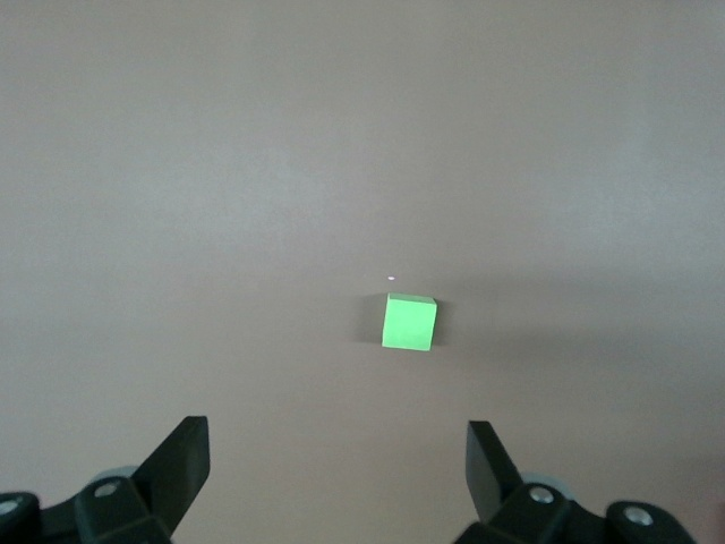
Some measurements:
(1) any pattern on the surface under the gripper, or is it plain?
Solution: Plain, no clear pattern
(2) Please tell me the depth of the point at (403, 268) as seen from the camera. Give it in cm. Number only.
Solution: 59.2
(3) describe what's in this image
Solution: A bright green cube sits on a plain greyish surface, with two black gripper fingers showing at the bottom corners.
(4) Find the depth of the green cube seen at (409, 322). Give it in cm. Number only.
Solution: 54.4
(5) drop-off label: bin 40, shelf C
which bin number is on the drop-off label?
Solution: Bin 40
(6) I'd like the distance from the camera to the point at (445, 526). Give it in cm. Number only.
Solution: 62.0
